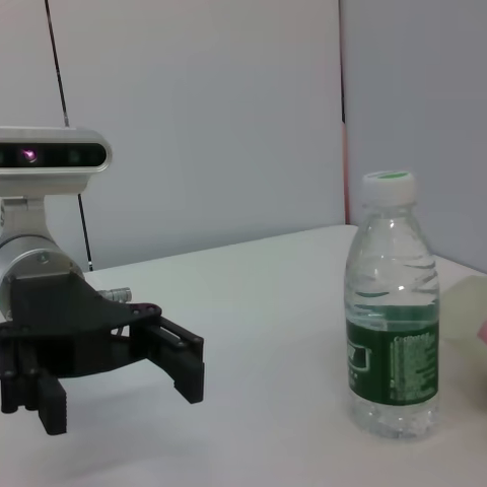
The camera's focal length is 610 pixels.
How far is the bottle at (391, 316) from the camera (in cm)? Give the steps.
Real span ≈ 18.0 cm
Opposite edges: (391, 172), (391, 437)
Apparent span = 437 − 172 = 265 px
Distance = focal length × real span ÷ apparent span = 610 × 18.0 ÷ 265 = 41.4 cm
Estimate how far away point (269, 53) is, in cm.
88.5
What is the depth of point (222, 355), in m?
0.58
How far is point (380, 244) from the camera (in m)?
0.40
